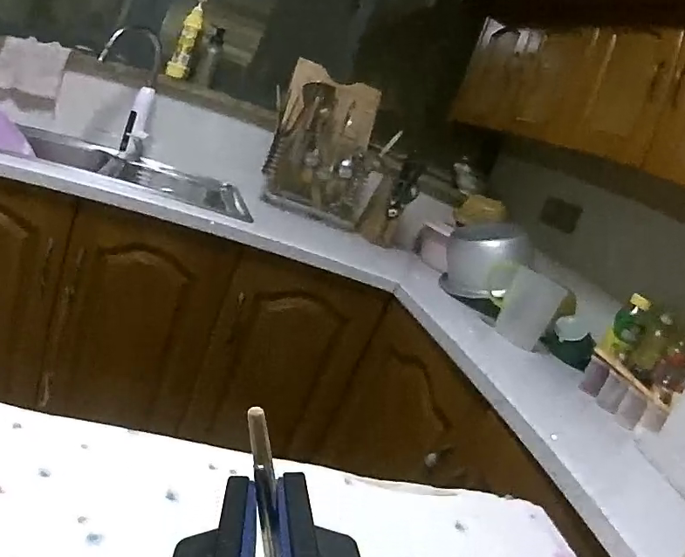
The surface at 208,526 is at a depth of 35 cm.
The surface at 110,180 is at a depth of 105 cm.
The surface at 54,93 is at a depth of 133 cm.
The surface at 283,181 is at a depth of 147 cm.
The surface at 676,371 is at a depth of 96 cm.
